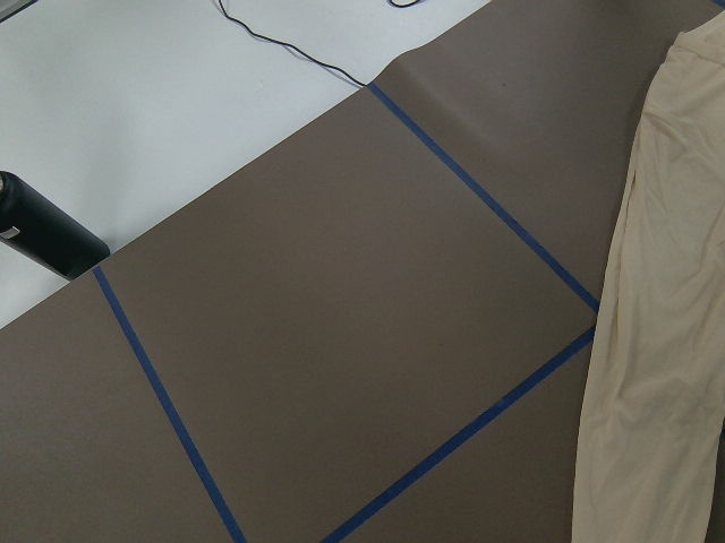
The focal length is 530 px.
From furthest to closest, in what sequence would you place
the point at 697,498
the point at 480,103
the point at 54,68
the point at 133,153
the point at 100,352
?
the point at 54,68
the point at 133,153
the point at 480,103
the point at 100,352
the point at 697,498

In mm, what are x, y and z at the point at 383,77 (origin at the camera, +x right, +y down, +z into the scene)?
(26, -249, 666)

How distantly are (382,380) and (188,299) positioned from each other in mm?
235

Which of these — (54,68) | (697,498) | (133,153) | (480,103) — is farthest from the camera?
(54,68)

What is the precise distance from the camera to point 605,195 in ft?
1.845

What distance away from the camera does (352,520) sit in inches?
18.63

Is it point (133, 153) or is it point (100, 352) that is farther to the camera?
point (133, 153)

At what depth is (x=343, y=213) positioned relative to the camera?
599mm

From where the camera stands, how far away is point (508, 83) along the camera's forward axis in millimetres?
637

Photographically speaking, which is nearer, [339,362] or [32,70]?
[339,362]

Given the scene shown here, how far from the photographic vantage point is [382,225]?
0.585 m

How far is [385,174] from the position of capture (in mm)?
610

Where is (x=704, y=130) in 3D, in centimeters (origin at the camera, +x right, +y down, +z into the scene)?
(37.2, -15.8, 57.3)

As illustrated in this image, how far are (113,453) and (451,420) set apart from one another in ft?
1.106

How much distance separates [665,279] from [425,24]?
0.550 metres

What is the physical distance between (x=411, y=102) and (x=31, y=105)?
26.41 inches

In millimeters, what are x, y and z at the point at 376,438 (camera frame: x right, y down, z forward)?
(13, 155, 498)

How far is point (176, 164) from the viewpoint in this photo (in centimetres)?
79.4

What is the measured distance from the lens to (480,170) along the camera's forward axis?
0.595 meters

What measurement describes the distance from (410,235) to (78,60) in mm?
724

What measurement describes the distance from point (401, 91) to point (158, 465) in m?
0.504

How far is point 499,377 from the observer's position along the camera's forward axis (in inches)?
19.83
